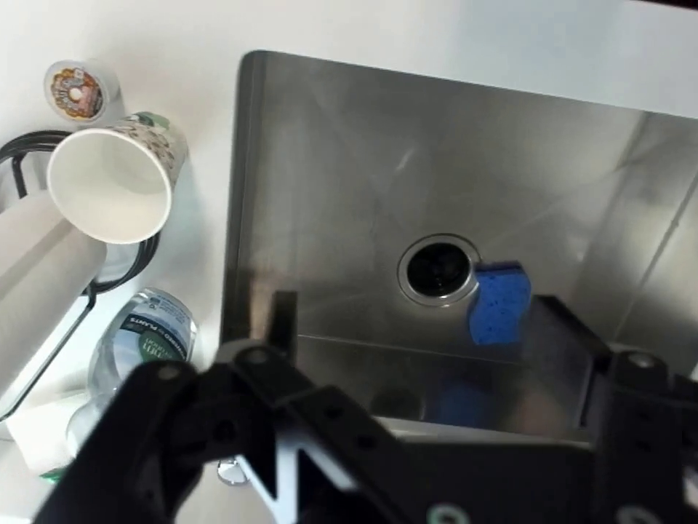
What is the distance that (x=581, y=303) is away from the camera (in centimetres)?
82.2

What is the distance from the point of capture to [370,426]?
0.297ft

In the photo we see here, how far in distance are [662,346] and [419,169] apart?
0.433 meters

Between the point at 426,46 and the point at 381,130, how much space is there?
217mm

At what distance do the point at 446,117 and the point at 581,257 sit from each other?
0.961 feet

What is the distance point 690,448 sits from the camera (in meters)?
0.119

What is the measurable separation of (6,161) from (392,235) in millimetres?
475

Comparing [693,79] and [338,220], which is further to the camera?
[338,220]

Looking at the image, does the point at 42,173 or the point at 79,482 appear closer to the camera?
the point at 79,482

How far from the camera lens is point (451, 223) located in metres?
0.752

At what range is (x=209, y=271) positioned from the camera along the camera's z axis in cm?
55.5

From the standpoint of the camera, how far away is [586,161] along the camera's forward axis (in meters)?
0.715

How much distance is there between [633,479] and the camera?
0.079 meters

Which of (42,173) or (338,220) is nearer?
(42,173)

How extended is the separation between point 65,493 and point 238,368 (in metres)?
0.044

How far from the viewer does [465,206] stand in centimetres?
74.0

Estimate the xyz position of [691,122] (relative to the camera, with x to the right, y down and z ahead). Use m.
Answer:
(0.420, -0.172, 0.689)

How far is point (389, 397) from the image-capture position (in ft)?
2.930

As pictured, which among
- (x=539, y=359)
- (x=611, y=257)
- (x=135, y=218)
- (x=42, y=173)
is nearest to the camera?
(x=539, y=359)

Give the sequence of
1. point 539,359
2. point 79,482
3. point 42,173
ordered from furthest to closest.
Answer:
point 42,173, point 539,359, point 79,482

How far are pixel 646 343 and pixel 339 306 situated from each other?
452mm

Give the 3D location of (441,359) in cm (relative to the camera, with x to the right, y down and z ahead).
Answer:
(14.7, 15.6, 86.3)

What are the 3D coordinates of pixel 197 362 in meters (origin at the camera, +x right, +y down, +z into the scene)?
(-0.176, 0.116, 0.609)
